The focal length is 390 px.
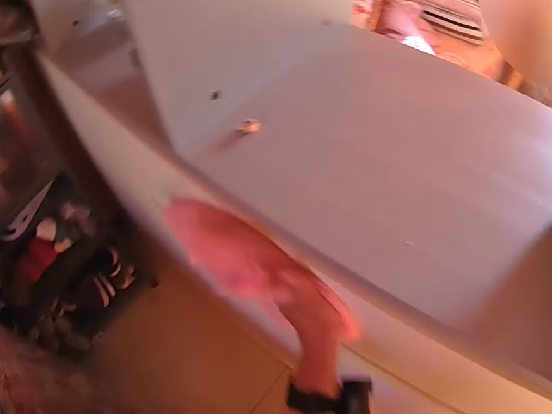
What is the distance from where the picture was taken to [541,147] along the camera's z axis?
15.34 inches

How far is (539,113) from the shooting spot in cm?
42.4

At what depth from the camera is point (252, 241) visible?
1.328 ft

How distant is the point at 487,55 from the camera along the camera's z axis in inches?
63.38

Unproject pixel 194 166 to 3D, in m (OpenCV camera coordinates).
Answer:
(-0.091, -0.043, 0.422)

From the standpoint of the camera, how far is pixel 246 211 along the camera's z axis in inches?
15.64

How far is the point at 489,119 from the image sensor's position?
0.421m

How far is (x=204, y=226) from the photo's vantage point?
425mm

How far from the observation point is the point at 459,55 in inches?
62.73

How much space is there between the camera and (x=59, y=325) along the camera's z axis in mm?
1303
